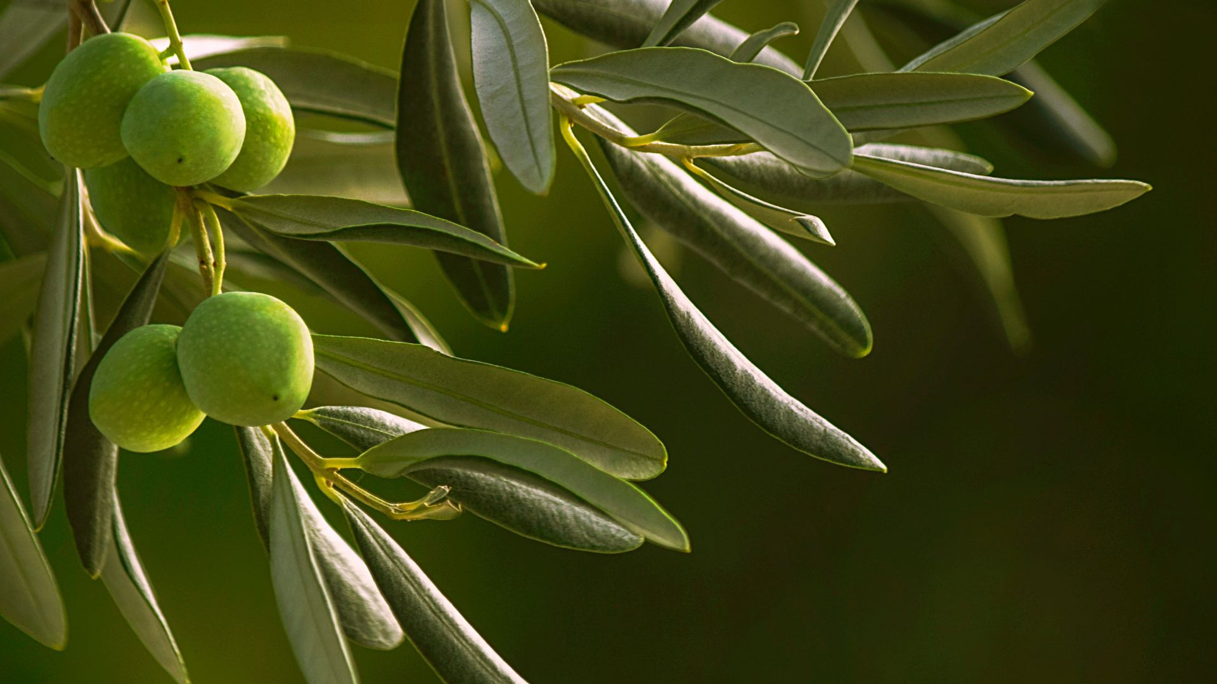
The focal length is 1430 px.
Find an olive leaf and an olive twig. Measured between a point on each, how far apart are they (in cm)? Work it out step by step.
Olive leaf: pixel (493, 401), depth ≈ 20.8 cm
Olive twig: pixel (340, 481), depth ≈ 21.7 cm
Gap in the image plane ≈ 2.7 cm
Depth gap = 21.7 − 20.8 = 0.9 cm
Straight-line distance = √(gap in the image plane² + depth gap²) = √(2.7² + 0.9²) = 2.8 cm
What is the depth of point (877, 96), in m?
0.205
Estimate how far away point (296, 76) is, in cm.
27.6
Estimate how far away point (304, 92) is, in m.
0.275
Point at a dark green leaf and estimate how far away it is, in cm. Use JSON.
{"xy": [55, 353], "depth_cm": 20.9}
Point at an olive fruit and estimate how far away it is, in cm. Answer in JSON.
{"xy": [246, 358], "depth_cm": 18.6}
